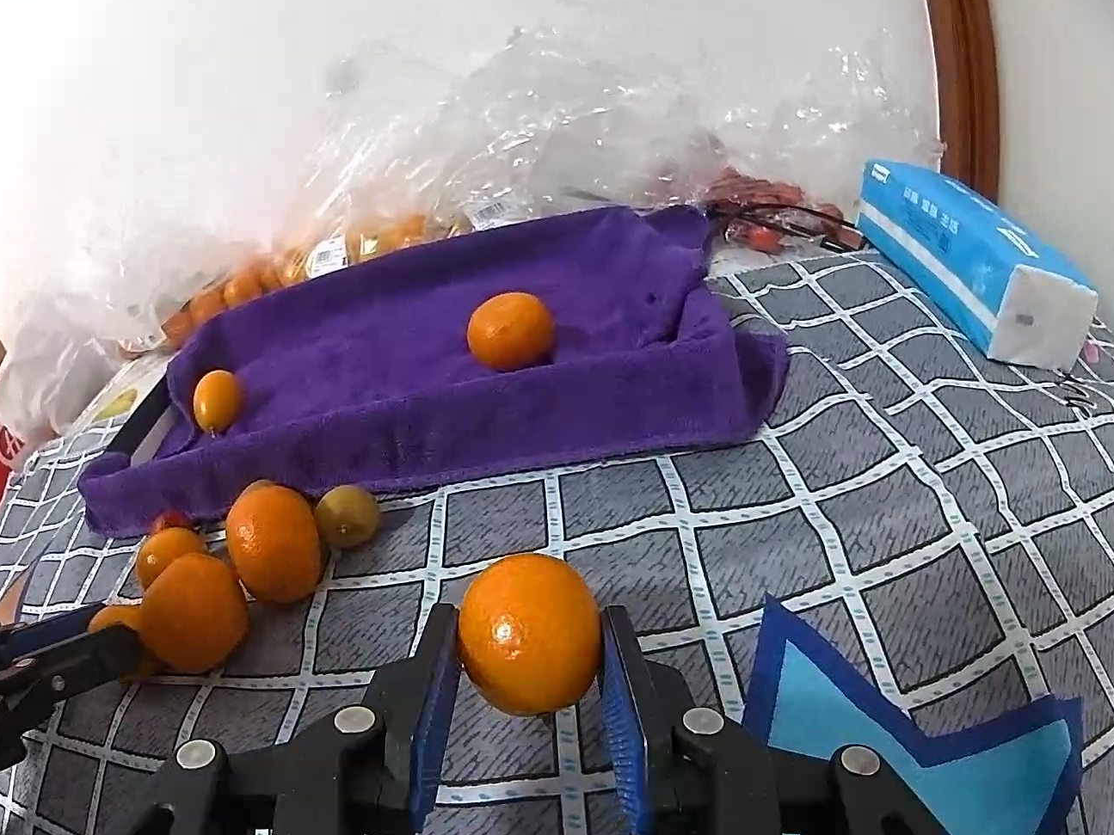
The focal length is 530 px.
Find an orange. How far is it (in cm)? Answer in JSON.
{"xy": [530, 616], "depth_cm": 10.2}
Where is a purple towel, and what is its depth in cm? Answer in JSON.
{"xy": [363, 383], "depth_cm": 27.2}
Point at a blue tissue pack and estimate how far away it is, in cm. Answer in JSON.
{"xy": [941, 239], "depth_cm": 19.2}
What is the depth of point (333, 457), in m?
0.196
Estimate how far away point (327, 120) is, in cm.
36.0
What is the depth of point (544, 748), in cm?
11.9
